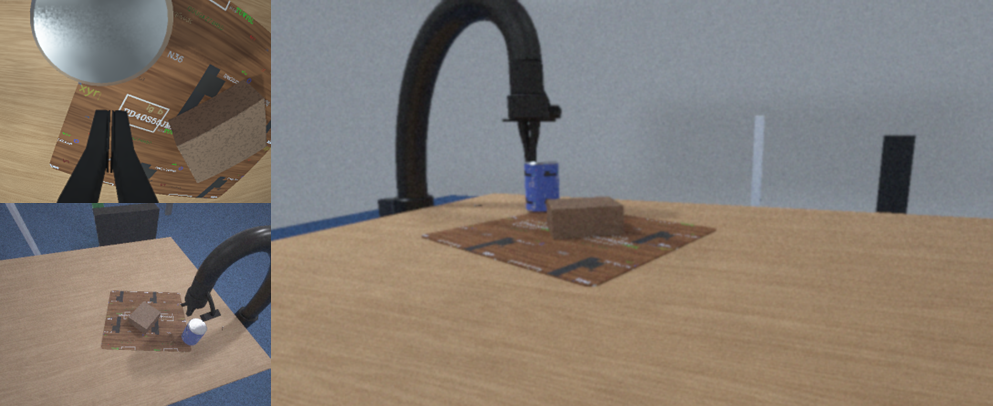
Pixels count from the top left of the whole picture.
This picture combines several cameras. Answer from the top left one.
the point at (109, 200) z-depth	14.8 inches.
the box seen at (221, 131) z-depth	8.5 inches.
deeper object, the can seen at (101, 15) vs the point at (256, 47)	The point at (256, 47).
